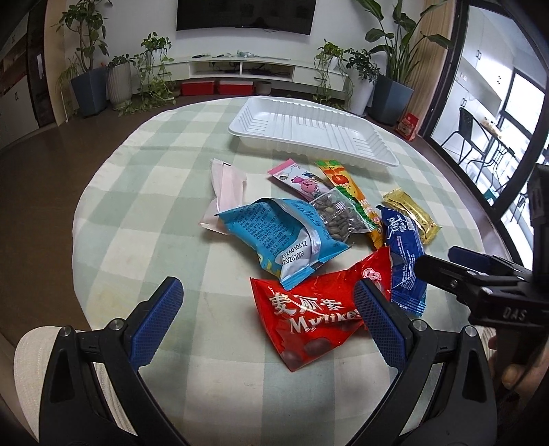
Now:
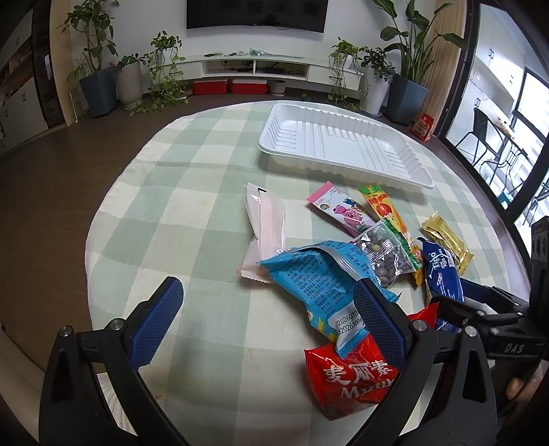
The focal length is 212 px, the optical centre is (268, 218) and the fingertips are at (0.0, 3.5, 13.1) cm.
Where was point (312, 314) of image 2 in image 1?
[262, 256]
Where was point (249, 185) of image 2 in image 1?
[215, 160]
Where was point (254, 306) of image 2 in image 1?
[213, 255]
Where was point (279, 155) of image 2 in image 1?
[246, 137]
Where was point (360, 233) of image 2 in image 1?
[314, 198]
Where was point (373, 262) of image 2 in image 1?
[325, 221]
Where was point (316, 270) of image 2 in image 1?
[265, 218]
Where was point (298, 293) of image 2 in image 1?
[250, 240]
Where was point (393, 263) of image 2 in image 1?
[345, 222]
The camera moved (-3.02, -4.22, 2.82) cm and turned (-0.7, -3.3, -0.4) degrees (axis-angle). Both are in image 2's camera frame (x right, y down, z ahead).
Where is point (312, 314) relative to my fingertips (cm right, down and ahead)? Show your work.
In image 1: (262, 256)
Lens distortion: too large to triangulate
Depth: about 14.6 cm
Right of the camera: about 3.4 cm
Down from the camera: about 7.3 cm
Offset = (right, down, depth) - fingertips = (3.4, 7.3, 14.6) - (0.0, 3.5, 13.1) = (3.4, 3.8, 1.5) cm
Between the fingers? no
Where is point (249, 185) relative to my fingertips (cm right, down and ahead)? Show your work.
In image 1: (215, 160)
Lens distortion: too large to triangulate
Depth: about 24.3 cm
Right of the camera = (x - centre x) * depth / focal length = (249 - 268) * 24.3 / 212 = -2.2 cm
Down from the camera = (y - centre y) * depth / focal length = (185 - 218) * 24.3 / 212 = -3.8 cm
Offset = (right, down, depth) - fingertips = (-2.2, -3.8, 24.3) - (0.0, 3.5, 13.1) = (-2.2, -7.3, 11.2) cm
Between the fingers? no
